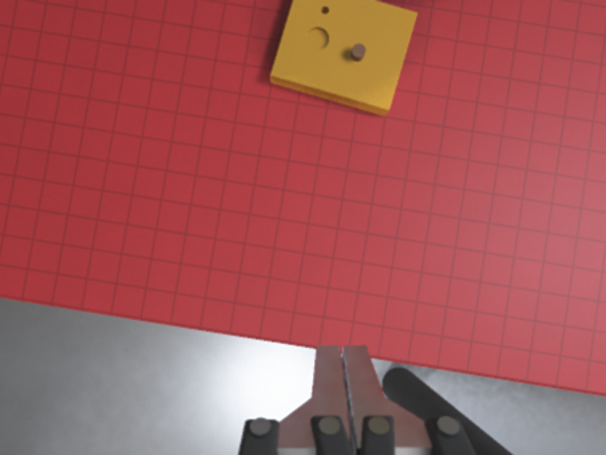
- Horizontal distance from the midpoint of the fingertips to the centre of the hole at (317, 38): 17.9 cm
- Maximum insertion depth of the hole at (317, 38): 0.3 cm
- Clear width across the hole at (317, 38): 1.6 cm
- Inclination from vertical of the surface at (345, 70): 90°
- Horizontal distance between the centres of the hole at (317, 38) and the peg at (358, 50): 2.9 cm
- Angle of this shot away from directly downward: 6°
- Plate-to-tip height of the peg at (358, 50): 0.7 cm
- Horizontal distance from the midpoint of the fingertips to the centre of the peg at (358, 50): 17.1 cm
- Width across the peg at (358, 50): 0.9 cm
